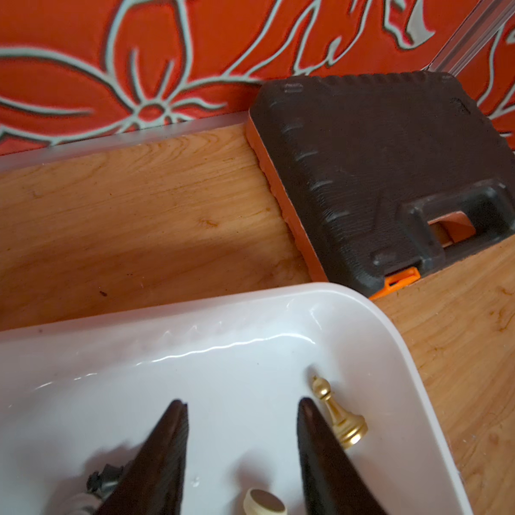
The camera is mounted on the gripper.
Q: How far across, left or right, is the gold pawn from the jaws in centimetres?
A: About 6.8 centimetres right.
Q: Tell me whether the jaws would still fall short of the gold pawn once pushed 9 centimetres along their axis. Reply YES or NO.
A: NO
